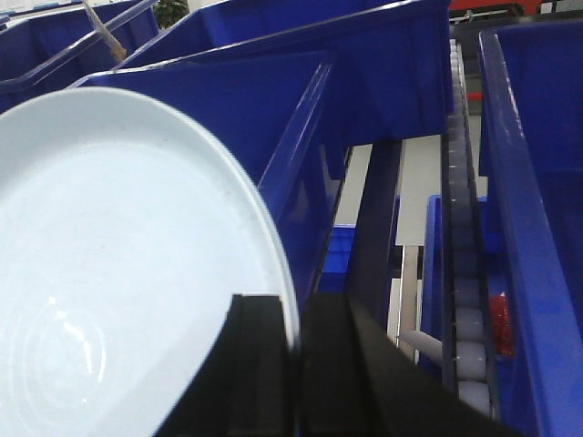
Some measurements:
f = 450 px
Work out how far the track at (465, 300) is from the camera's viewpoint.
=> 42.1 centimeters
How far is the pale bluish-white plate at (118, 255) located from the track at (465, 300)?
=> 35.2 centimeters
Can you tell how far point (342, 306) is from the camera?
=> 10.8 centimeters
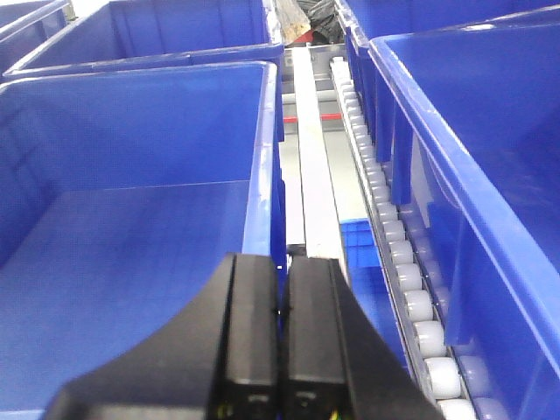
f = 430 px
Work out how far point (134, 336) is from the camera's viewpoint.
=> 38.7 centimeters
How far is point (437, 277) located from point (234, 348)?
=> 35.2 centimeters
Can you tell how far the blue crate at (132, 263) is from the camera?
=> 46.5 centimeters
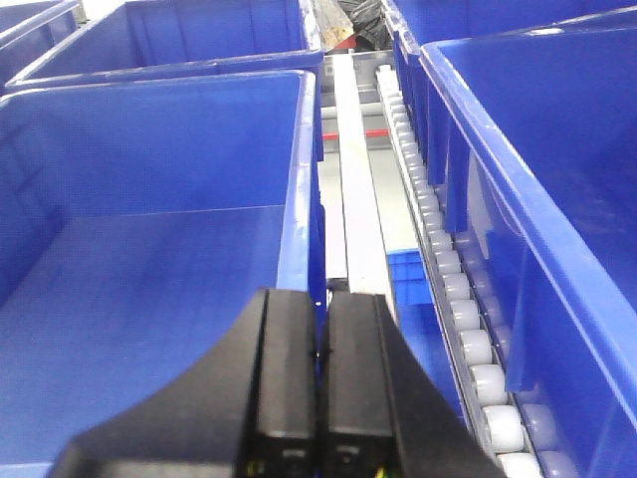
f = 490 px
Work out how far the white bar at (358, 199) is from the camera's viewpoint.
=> 53.3 centimeters
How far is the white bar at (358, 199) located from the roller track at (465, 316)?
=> 16.7 centimeters
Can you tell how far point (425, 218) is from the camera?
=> 56.1 centimeters
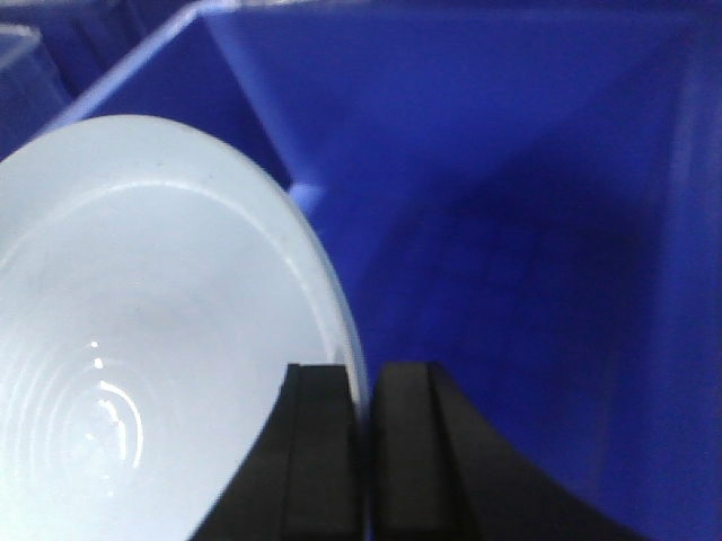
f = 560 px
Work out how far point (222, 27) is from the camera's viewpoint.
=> 42.3 centimeters
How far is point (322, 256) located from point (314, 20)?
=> 30.2 centimeters
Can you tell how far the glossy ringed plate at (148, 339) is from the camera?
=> 16.2 centimeters
